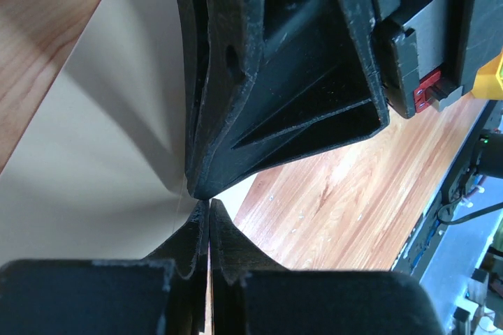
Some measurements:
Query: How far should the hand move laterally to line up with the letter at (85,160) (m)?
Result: left: 0.046 meters
